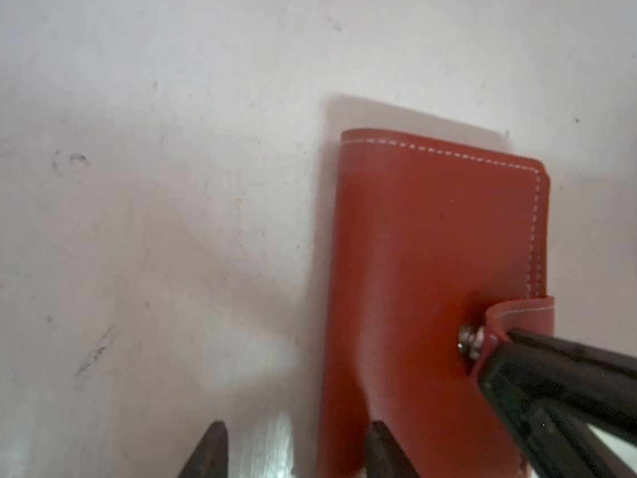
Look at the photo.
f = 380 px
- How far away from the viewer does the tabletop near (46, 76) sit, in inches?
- 3.3 in
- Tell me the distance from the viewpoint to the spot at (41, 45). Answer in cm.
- 8.3 cm
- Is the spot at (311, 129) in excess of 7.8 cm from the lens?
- yes
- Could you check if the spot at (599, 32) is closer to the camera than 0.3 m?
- yes
